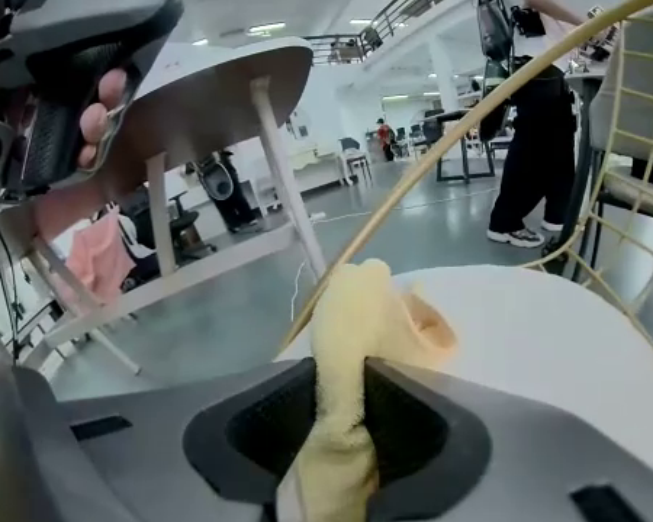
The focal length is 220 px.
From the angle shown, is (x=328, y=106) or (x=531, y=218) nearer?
(x=531, y=218)

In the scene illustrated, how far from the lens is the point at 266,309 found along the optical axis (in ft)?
3.78

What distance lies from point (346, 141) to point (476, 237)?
10.553 feet

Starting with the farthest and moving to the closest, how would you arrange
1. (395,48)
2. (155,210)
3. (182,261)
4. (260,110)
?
(395,48), (182,261), (155,210), (260,110)

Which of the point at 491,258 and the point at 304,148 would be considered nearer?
the point at 491,258

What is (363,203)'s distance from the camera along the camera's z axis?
2.38 meters

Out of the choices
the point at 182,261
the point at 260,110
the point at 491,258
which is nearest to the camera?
the point at 260,110

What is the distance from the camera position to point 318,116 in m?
3.49

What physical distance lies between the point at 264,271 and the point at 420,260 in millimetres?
1061

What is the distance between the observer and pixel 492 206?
1384 millimetres

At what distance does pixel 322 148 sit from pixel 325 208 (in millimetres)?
1171

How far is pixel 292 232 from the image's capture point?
0.58 m

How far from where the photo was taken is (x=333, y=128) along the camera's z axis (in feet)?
11.98

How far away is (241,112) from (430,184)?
2467 millimetres

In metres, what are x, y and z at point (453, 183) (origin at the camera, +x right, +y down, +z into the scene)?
(1.445, -0.882, 2.150)

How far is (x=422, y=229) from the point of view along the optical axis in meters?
1.41

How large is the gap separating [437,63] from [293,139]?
3006 millimetres

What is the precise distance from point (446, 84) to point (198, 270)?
465.3cm

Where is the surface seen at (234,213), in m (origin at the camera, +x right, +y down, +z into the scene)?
(-1.260, -0.630, 2.823)

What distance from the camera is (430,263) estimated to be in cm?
106.1

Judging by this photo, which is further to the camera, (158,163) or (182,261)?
(182,261)

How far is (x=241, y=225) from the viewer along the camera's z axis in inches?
115.69

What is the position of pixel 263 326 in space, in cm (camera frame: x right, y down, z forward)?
(-30.7, 32.1, 102.8)
